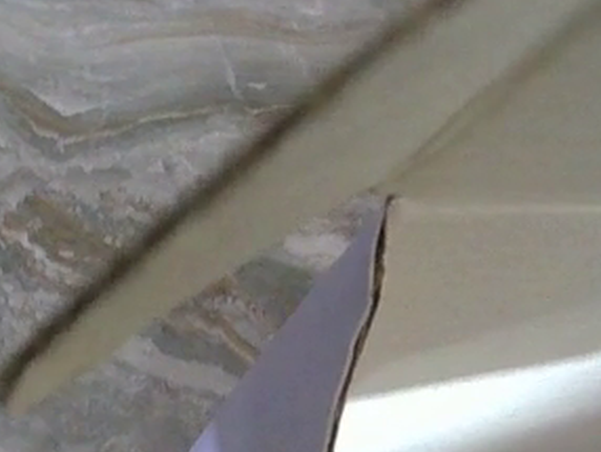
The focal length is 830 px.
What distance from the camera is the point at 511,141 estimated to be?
0.076 metres

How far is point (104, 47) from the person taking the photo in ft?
1.142

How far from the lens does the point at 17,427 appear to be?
23.6cm

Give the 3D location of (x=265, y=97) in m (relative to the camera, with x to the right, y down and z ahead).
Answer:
(-0.016, -0.055, 0.366)

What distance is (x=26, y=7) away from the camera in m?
0.346

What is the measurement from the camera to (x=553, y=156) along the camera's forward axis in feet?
0.264

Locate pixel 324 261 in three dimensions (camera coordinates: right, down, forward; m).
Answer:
(0.009, 0.014, 0.320)

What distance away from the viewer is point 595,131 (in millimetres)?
79

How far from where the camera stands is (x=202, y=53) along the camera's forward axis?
368 mm

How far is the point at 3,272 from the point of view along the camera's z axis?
0.266 meters

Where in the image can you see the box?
(589,326)

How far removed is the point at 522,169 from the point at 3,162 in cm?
24.8
